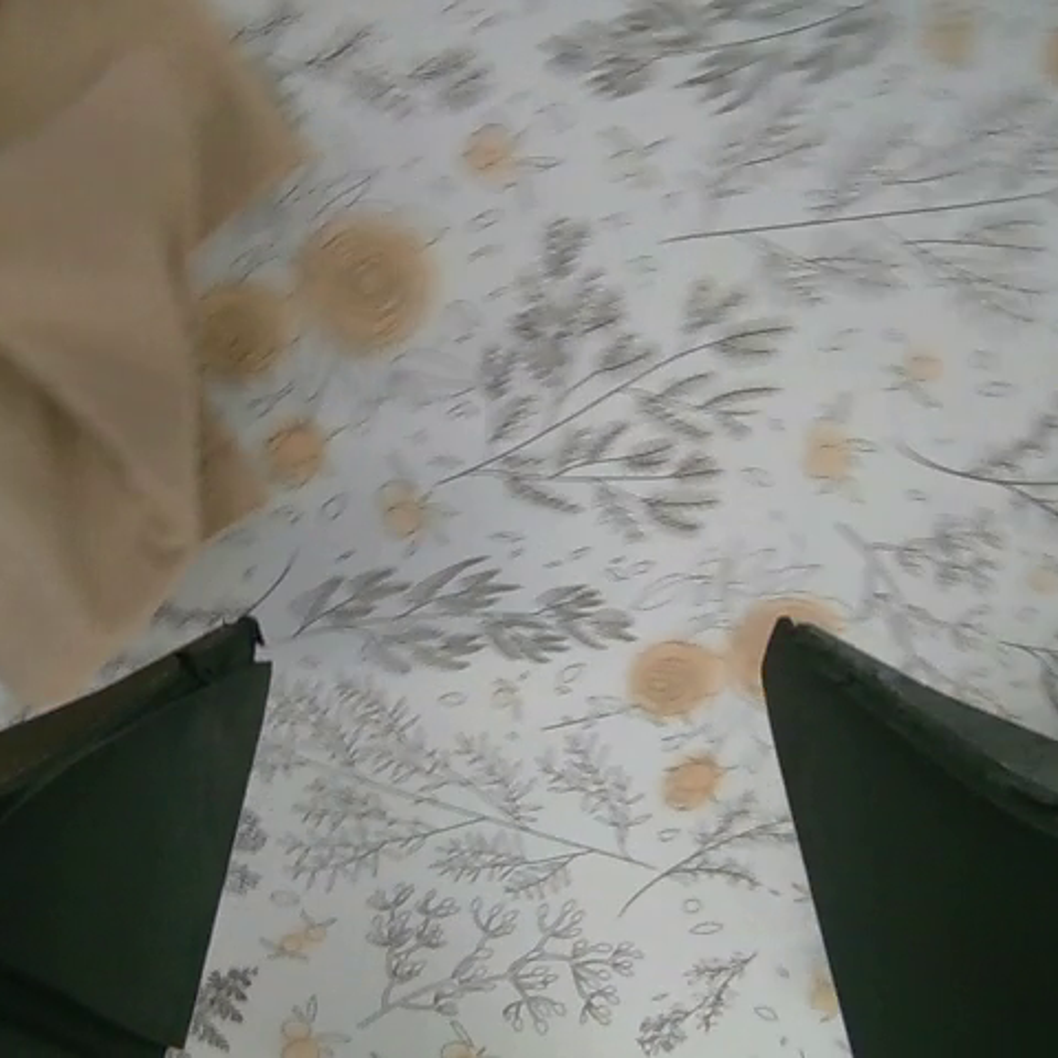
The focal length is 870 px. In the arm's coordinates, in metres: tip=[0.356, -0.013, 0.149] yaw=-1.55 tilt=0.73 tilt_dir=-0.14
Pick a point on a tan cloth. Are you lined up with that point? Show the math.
Tan cloth: pixel (27, 159)
Going straight down, the gripper lands at: (464, 531)
Gap right in the picture ≈ -0.105 m
Gap up in the picture ≈ 0.098 m
Picture right, in the arm's axes = (cos(yaw), sin(yaw)) = (cos(-1.55), sin(-1.55)) = (0.021, -1.000)
Picture up, in the arm's axes = (-sin(yaw), cos(yaw)) = (1.000, 0.021)
Move = gap right * picture right + gap up * picture up = -0.105 * (0.021, -1.000) + 0.098 * (1.000, 0.021) = (0.096, 0.107) m
Goal = tip + move = (0.356, -0.013) + (0.096, 0.107) = (0.452, 0.094) m
Distance to move = sqrt(0.096^2 + 0.107^2) = 0.144 m
Lined up (within 0.02 m)? 0.144 >= 0.02, so no
